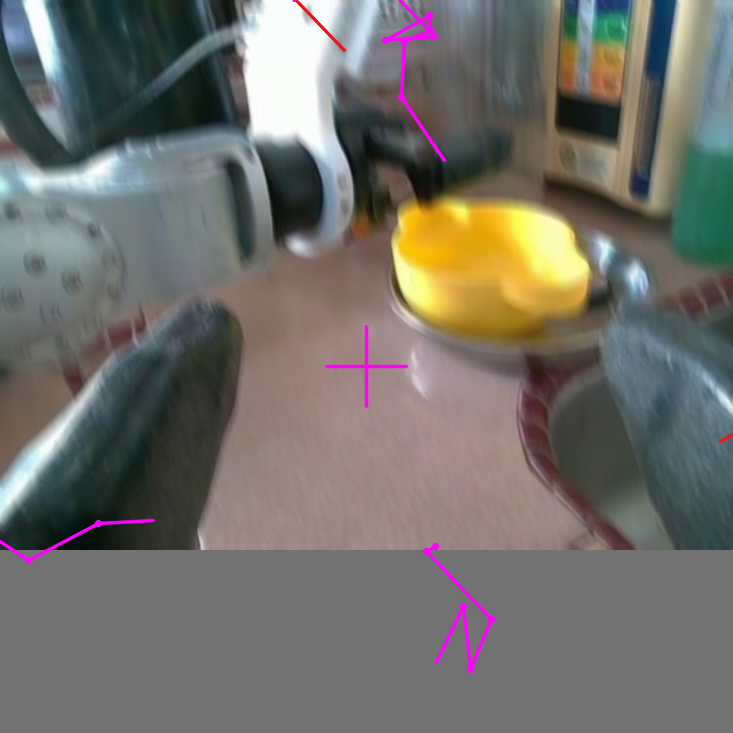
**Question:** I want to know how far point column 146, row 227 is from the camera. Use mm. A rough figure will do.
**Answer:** about 206 mm

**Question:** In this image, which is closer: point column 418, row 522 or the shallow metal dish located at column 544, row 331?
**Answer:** point column 418, row 522

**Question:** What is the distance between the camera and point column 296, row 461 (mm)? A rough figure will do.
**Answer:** about 270 mm

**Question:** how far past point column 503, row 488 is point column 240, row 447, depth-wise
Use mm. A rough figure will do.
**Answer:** about 38 mm

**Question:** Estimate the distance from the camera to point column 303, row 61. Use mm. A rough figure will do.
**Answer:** about 239 mm

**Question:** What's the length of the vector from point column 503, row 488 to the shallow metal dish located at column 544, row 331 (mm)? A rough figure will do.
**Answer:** about 115 mm

